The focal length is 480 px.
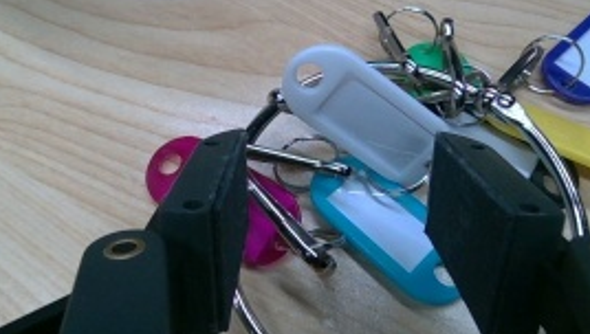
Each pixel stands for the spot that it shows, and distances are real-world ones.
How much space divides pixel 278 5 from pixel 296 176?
6.9 cm

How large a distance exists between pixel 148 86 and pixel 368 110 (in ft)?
0.249

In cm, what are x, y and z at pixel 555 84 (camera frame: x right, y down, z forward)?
(7.7, -2.4, 13.9)

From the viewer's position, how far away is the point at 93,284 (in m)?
0.062

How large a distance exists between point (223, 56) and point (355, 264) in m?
0.081

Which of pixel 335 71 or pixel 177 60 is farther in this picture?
pixel 177 60

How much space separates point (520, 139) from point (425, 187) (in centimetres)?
2.9

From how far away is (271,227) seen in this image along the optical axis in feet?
0.394

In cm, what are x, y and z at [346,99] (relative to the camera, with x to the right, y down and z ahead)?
(1.3, -1.6, 11.5)

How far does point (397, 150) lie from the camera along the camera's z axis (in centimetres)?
12.0

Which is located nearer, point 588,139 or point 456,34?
point 588,139

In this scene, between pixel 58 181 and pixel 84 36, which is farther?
pixel 84 36

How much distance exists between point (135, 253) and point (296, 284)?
2.36 inches

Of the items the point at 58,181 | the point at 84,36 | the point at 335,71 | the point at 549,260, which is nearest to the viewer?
the point at 549,260

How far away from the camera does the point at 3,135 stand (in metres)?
0.148

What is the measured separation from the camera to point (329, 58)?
0.111 metres

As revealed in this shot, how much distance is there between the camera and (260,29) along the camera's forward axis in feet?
0.532

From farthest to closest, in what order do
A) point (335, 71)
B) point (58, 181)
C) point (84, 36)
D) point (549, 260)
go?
point (84, 36), point (58, 181), point (335, 71), point (549, 260)

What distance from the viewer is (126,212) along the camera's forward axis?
0.133 meters

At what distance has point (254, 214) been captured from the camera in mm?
121

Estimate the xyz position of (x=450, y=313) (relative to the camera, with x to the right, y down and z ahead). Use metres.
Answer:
(0.037, 0.035, 0.115)

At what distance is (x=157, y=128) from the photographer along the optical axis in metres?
0.145
